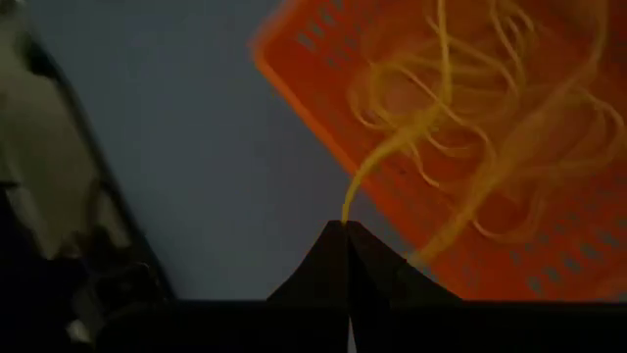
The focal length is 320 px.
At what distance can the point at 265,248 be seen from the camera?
0.212 metres

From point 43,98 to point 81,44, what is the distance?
71 millimetres

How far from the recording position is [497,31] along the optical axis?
0.481 ft

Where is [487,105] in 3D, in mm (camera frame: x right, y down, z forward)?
(82, -35, 151)

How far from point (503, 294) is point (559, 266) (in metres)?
0.028

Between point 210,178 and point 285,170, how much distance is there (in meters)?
0.061

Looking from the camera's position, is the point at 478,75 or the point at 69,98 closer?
the point at 478,75

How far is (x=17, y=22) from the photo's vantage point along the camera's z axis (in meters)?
0.306

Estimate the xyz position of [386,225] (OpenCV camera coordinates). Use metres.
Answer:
(0.039, 0.026, 0.179)

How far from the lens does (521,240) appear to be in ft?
0.495

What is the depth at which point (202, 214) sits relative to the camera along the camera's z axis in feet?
0.758

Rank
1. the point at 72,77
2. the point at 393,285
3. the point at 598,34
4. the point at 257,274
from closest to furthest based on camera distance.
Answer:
1. the point at 393,285
2. the point at 598,34
3. the point at 257,274
4. the point at 72,77

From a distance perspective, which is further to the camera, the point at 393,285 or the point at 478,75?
the point at 478,75

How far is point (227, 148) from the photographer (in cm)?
21.9

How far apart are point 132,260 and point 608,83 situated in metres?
0.305

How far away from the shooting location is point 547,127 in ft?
0.469

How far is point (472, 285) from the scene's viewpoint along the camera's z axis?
0.500 feet

